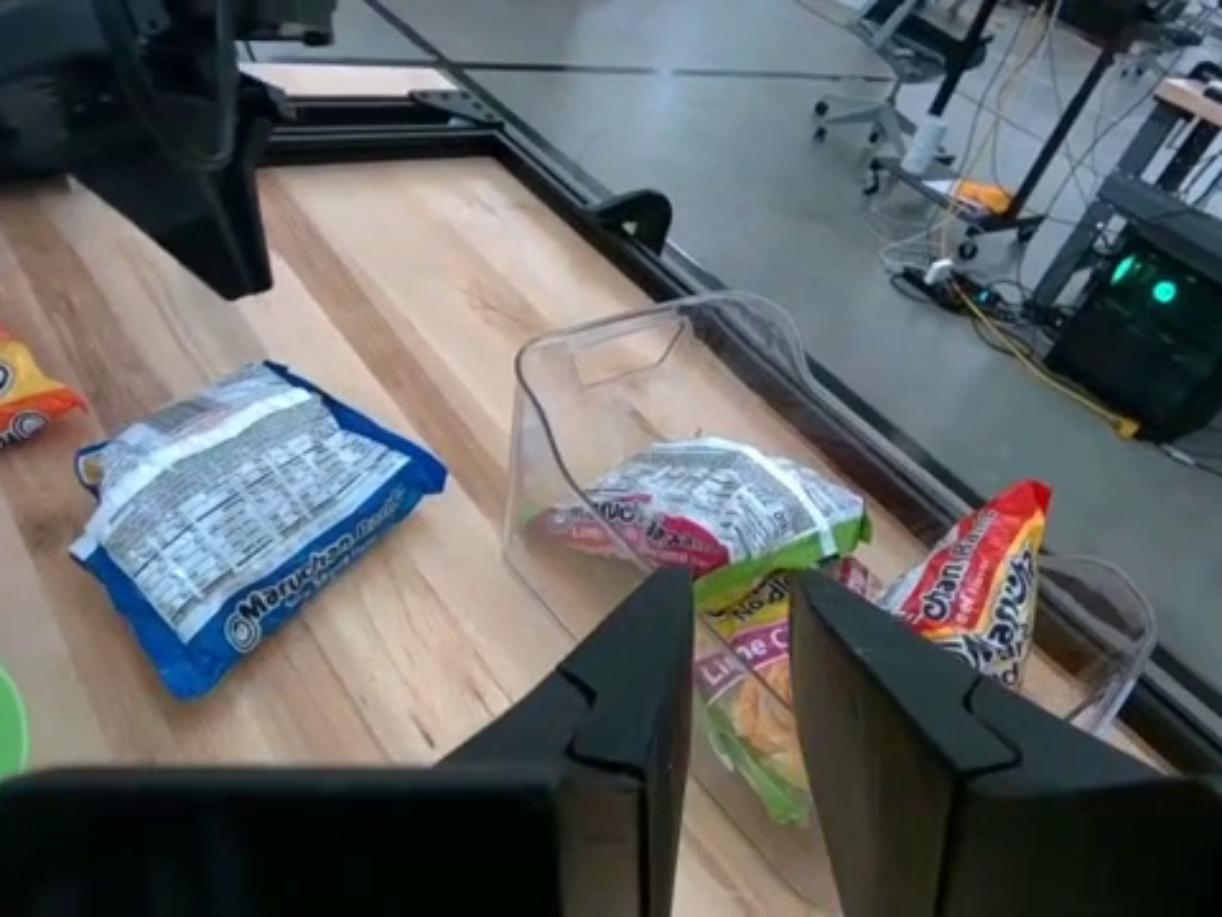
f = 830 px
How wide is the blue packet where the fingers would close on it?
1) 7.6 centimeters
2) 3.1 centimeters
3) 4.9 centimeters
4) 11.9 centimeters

4

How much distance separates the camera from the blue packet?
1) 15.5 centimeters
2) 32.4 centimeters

2

